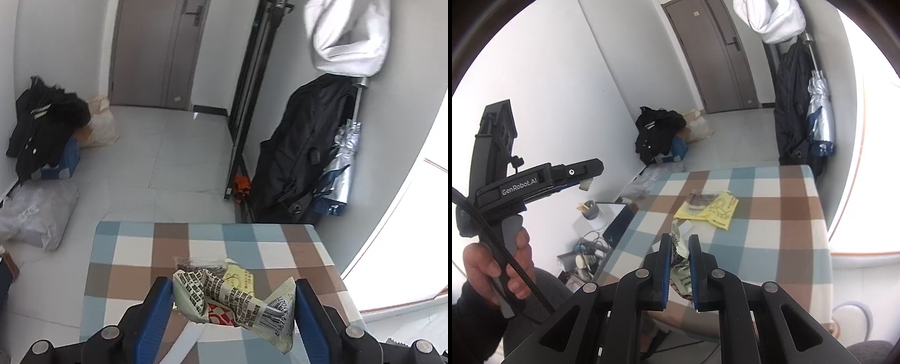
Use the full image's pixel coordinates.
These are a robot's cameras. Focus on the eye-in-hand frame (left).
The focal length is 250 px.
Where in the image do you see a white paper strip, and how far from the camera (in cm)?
[183,348], 26.1 cm

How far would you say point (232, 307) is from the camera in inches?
3.86

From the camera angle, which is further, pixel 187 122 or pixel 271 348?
pixel 187 122

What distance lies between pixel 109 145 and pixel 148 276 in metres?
1.469

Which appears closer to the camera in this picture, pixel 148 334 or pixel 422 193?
pixel 148 334

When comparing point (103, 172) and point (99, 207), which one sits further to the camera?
point (103, 172)

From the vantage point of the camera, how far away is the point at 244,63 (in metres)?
2.037

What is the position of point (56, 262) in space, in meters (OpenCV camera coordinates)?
(-0.644, 0.278, 0.767)

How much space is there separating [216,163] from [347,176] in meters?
1.181

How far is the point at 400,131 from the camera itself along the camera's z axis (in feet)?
1.323

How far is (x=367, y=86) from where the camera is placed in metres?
0.498

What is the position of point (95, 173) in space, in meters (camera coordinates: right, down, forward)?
(-0.726, -0.072, 1.300)

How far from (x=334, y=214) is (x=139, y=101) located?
239.3cm

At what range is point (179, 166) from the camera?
1.523 metres

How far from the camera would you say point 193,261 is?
1.294 ft

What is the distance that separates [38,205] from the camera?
0.825m

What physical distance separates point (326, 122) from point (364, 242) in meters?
0.280

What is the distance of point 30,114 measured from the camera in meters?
0.907

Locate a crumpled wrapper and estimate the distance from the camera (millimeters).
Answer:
[231,302], 98 millimeters
